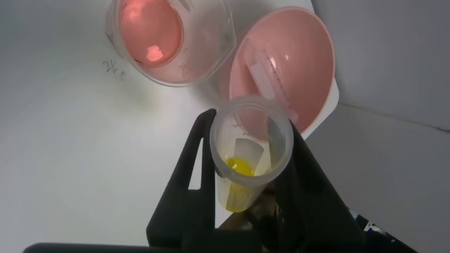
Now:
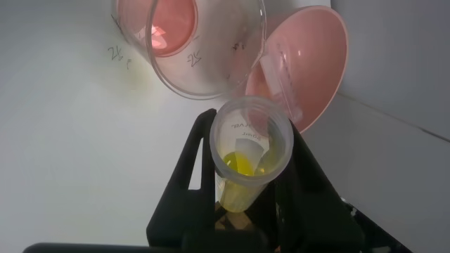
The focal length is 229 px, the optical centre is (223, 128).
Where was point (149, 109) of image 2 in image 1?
[145, 119]
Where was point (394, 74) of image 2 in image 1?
[389, 71]
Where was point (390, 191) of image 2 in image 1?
[418, 203]
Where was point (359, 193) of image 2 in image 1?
[385, 211]
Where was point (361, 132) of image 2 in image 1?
[372, 139]
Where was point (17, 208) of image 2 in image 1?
[19, 221]
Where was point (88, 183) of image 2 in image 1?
[89, 196]
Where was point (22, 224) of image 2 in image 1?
[23, 239]
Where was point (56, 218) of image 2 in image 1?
[57, 233]
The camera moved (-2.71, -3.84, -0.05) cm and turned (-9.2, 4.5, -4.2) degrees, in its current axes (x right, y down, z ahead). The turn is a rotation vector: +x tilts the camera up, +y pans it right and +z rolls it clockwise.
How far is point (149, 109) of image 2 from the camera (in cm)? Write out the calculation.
Match in image 1: (145, 119)
Lens distortion: small
Corrected for the turn = (145, 119) rotated by (9.2, -4.5, 4.2) degrees = (125, 74)
Shift in y = 74 - 109 = -35 px
Pixels from centre = 74 - 128 = -54 px
Depth = (focal length · move down - pixels from centre · move ahead) / shift = (229 · (-3.84) - (-54) · (-0.05)) / (-35) = (-879.36 - 2.7) / (-35) = -882.06 / (-35) = 25.2 cm
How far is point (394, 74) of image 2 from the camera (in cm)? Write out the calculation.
Match in image 1: (389, 71)
Lens distortion: small
Corrected for the turn = (389, 71) rotated by (9.2, -4.5, 4.2) degrees = (375, 46)
Shift in y = 46 - 74 = -28 px
Pixels from centre = 46 - 128 = -82 px
Depth = (focal length · move down - pixels from centre · move ahead) / shift = (229 · (-3.84) - (-82) · (-0.05)) / (-28) = (-879.36 - 4.1) / (-28) = -883.46 / (-28) = 31.6 cm
